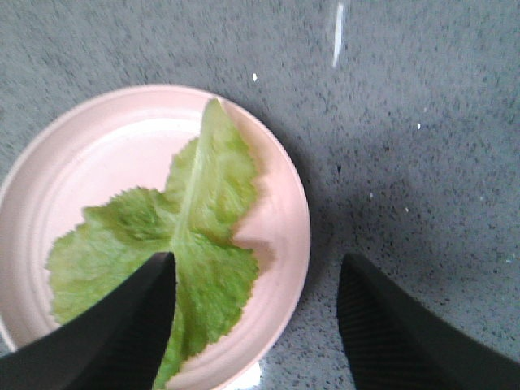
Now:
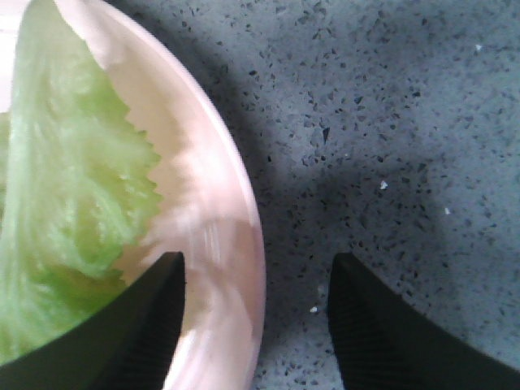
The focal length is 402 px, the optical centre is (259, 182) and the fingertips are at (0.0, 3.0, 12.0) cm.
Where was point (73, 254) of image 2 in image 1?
[214, 219]
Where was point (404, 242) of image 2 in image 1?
[383, 226]
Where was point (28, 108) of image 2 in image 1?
[205, 147]
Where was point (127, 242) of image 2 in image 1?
[240, 213]
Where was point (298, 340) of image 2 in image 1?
[326, 281]
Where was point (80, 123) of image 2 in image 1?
[225, 154]
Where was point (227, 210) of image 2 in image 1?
[288, 204]
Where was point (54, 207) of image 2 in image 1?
[207, 195]
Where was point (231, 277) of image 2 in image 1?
[289, 238]
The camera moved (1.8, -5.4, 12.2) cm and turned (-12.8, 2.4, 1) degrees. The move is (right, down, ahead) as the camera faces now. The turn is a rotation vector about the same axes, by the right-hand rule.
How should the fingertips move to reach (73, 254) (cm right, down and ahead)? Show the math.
In image 1: (214, 219)
Lens distortion: small
Corrected for the turn = (214, 219) rotated by (12.8, -2.4, -1) degrees = (196, 130)
Shift in y = 130 - 254 = -124 px
Pixels from centre = 130 - 182 = -52 px
Depth = (focal length · move down - pixels from centre · move ahead) / shift = (402 · (-5.4) - (-52) · 12.2) / (-124) = (-2170.8 - (-634.4)) / (-124) = -1536.4 / (-124) = 12.4 cm
Right of the camera = (x - centre x) · depth / focal length = (73 - 259) · 12.4 / 402 = -5.7 cm
Down from the camera = (y - centre y) · depth / focal length = (254 - 182) · 12.4 / 402 = 2.2 cm
Offset = (right, down, depth) - fingertips = (-5.7, 2.2, 12.4) - (0.0, 3.0, 12.0) = (-5.7, -0.8, 0.4) cm
Would closing now pinch that exact spot? no
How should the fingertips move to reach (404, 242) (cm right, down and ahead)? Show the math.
In image 1: (383, 226)
Lens distortion: small
Corrected for the turn = (383, 226) rotated by (12.8, -2.4, -1) degrees = (365, 134)
Shift in y = 134 - 242 = -108 px
Pixels from centre = 134 - 182 = -48 px
Depth = (focal length · move down - pixels from centre · move ahead) / shift = (402 · (-5.4) - (-48) · 12.2) / (-108) = (-2170.8 - (-585.6)) / (-108) = -1585.2 / (-108) = 14.7 cm
Right of the camera = (x - centre x) · depth / focal length = (404 - 259) · 14.7 / 402 = 5.3 cm
Down from the camera = (y - centre y) · depth / focal length = (242 - 182) · 14.7 / 402 = 2.2 cm
Offset = (right, down, depth) - fingertips = (5.3, 2.2, 14.7) - (0.0, 3.0, 12.0) = (5.3, -0.8, 2.7) cm
Would closing now pinch that exact spot? no
